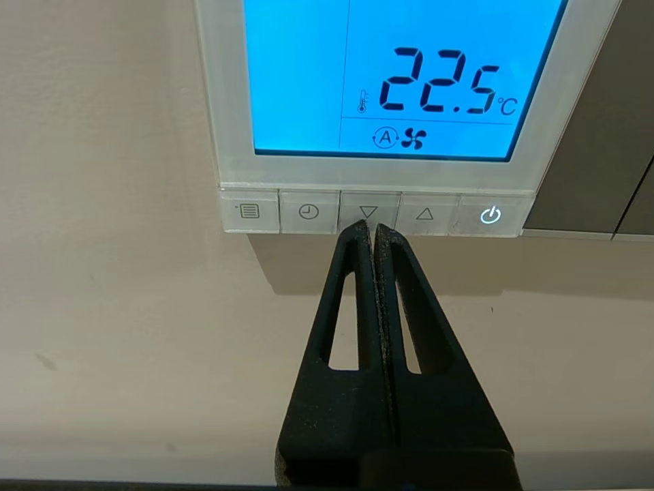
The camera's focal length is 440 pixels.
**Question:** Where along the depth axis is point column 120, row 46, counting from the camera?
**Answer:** Measured from the camera, point column 120, row 46 is 0.109 m away.

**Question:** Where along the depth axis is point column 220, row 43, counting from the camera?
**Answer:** Measured from the camera, point column 220, row 43 is 0.093 m away.

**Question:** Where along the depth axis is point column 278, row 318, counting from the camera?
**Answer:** Measured from the camera, point column 278, row 318 is 0.177 m away.

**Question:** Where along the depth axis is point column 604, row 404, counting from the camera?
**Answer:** Measured from the camera, point column 604, row 404 is 0.226 m away.

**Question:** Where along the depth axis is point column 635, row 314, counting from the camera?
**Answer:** Measured from the camera, point column 635, row 314 is 0.179 m away.

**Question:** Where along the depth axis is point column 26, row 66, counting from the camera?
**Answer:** Measured from the camera, point column 26, row 66 is 0.112 m away.

